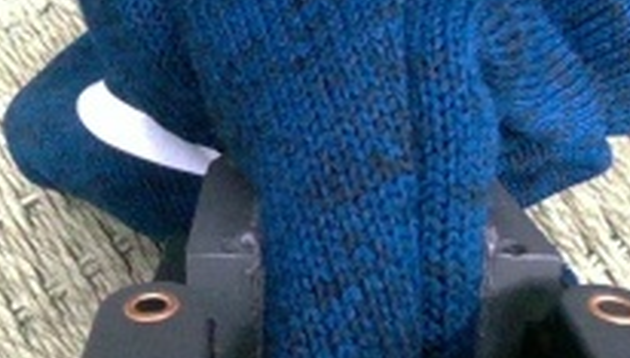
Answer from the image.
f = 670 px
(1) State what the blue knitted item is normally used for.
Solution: Wearing to keep warm.
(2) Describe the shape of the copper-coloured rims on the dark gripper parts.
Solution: They are round rings that look oval from this angle.
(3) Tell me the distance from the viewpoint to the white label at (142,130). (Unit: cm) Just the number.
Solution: 11.0
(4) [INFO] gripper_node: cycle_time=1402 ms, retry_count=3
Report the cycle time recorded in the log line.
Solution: The recorded cycle time is 1402 ms.
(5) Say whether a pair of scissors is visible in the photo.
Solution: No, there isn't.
